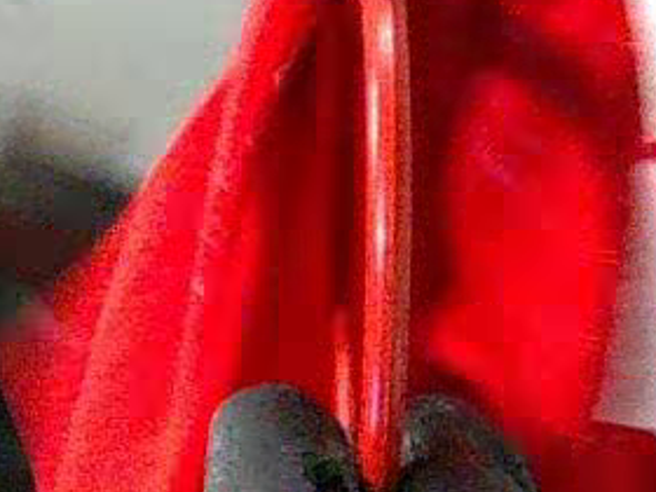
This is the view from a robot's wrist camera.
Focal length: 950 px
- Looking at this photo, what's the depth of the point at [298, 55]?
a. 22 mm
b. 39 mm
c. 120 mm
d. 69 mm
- c
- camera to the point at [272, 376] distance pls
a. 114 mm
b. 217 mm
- a
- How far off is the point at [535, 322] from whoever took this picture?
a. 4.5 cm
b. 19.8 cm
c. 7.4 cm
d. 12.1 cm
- d
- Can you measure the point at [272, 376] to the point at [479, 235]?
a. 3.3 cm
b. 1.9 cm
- a
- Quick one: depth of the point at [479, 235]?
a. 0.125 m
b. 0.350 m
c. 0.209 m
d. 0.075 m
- a
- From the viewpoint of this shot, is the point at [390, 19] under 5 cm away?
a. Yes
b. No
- b
